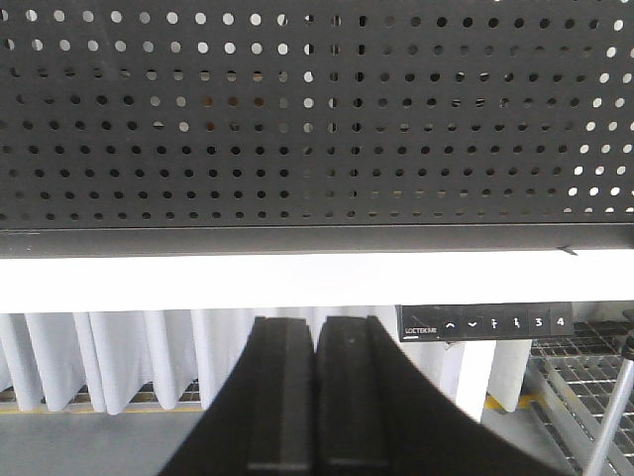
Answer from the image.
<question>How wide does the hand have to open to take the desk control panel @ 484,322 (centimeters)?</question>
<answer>2.6 centimeters</answer>
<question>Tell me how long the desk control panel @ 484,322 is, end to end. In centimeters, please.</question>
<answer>13.7 centimeters</answer>
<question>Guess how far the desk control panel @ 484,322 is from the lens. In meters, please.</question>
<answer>0.364 meters</answer>
